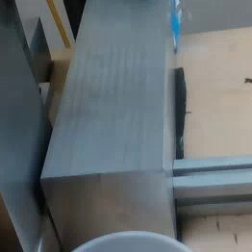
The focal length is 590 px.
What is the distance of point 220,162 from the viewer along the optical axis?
1.381 ft

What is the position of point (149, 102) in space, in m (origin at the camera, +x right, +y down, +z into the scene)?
(0.016, -0.016, 0.409)

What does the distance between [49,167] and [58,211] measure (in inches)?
1.20

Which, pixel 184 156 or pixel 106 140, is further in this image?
pixel 184 156

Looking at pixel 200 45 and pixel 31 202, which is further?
pixel 200 45

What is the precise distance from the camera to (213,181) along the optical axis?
0.409 metres

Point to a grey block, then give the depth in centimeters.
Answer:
(114,79), 43.9 centimeters

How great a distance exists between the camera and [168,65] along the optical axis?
482 mm

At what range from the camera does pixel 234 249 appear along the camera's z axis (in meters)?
0.399

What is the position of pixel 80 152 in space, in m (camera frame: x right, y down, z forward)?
(-0.029, 0.017, 0.375)

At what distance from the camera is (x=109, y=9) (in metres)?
0.536

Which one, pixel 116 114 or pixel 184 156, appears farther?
pixel 184 156

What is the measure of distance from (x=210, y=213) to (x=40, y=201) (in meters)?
0.127

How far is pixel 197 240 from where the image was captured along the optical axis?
409 millimetres

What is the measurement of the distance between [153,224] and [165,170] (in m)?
0.039

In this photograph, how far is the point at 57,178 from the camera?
1.180 ft

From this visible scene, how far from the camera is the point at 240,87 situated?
1.794ft

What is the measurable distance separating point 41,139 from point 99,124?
0.040 meters
